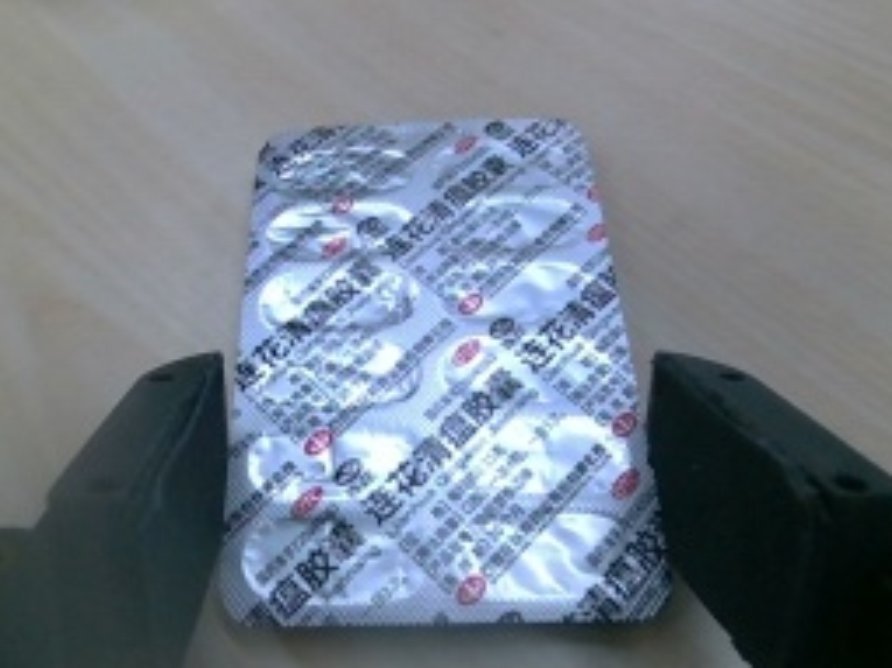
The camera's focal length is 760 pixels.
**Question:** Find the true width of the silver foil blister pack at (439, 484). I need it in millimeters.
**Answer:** 51 millimeters.

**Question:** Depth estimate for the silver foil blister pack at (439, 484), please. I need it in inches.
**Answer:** 3.6 inches.

